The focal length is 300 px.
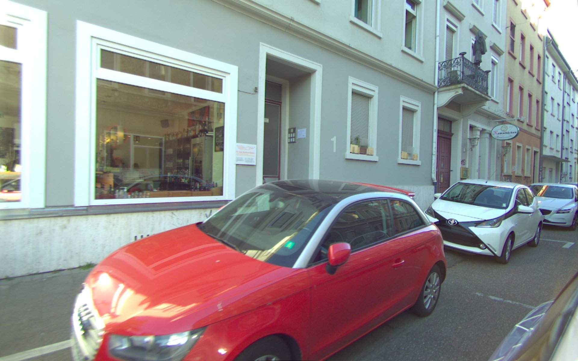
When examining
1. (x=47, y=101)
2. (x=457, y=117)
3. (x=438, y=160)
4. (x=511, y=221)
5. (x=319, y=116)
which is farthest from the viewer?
(x=457, y=117)

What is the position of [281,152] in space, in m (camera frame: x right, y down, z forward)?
(-0.11, -0.63, 8.06)

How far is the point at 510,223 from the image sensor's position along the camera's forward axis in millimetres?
5471

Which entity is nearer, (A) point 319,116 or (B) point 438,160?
(A) point 319,116

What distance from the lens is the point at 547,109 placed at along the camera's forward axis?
2257cm

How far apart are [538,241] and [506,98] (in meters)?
12.4

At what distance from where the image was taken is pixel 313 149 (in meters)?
7.30

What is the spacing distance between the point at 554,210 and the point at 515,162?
33.5ft

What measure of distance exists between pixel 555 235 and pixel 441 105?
5329 mm

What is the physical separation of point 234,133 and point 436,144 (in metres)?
8.35

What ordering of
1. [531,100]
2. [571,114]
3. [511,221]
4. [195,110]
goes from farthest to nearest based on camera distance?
[571,114]
[531,100]
[195,110]
[511,221]

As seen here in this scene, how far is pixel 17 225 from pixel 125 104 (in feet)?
18.7

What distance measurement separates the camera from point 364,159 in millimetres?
8451

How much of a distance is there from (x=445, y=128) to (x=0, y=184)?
13476 mm

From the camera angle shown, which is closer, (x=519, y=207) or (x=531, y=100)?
(x=519, y=207)

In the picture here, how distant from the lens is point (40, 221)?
392 centimetres

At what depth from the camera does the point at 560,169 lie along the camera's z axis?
2760cm

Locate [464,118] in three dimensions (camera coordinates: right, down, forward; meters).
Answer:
(7.62, -2.38, 12.73)

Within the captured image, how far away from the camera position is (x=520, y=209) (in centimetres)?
589

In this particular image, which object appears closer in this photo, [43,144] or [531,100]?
[43,144]

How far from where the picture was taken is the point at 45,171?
13.1 feet

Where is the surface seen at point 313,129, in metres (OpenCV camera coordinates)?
(0.69, -1.12, 7.31)

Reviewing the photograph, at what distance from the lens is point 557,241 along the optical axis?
7480mm
